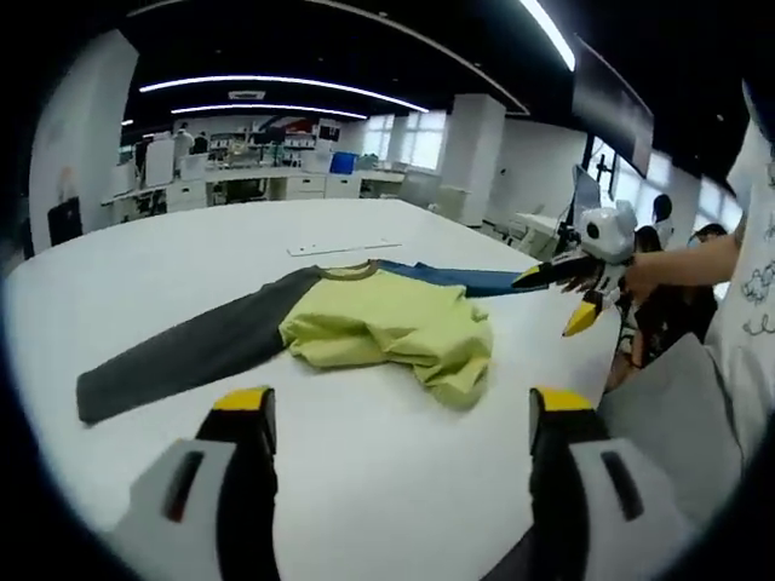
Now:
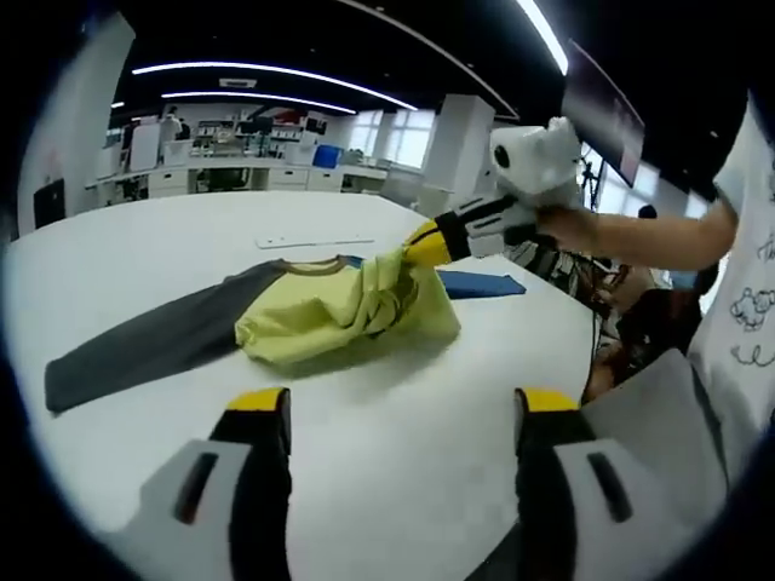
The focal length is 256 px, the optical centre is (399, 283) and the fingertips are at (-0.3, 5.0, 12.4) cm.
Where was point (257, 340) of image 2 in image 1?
[301, 342]
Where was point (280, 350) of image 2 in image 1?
[321, 352]
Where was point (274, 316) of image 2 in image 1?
[313, 320]
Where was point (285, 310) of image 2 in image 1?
[322, 314]
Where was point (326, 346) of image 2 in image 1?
[362, 348]
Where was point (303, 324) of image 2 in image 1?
[341, 327]
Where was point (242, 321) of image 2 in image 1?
[285, 324]
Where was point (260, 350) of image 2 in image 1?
[305, 351]
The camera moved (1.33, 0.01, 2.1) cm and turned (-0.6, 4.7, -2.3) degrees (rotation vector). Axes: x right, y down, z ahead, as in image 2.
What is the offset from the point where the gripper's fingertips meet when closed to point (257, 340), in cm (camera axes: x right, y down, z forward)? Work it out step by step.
In image 1: (301, 342)
Lens distortion: too large to triangulate
Depth ≈ 24.8 cm
Right of the camera ≈ -15.8 cm
Down from the camera ≈ 6.4 cm
From the fingertips = (right, down, depth) − fingertips = (-15.8, 6.4, 24.8) − (-0.3, 5.0, 12.4) = (-15.5, 1.4, 12.4) cm
Would the fingertips close on that exact spot? no
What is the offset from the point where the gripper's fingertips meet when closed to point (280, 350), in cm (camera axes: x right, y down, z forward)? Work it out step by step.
In image 1: (321, 352)
Lens distortion: too large to triangulate
Depth ≈ 24.1 cm
Right of the camera ≈ -12.5 cm
Down from the camera ≈ 7.1 cm
From the fingertips = (right, down, depth) − fingertips = (-12.5, 7.1, 24.1) − (-0.3, 5.0, 12.4) = (-12.2, 2.1, 11.7) cm
Would the fingertips close on that exact spot? no
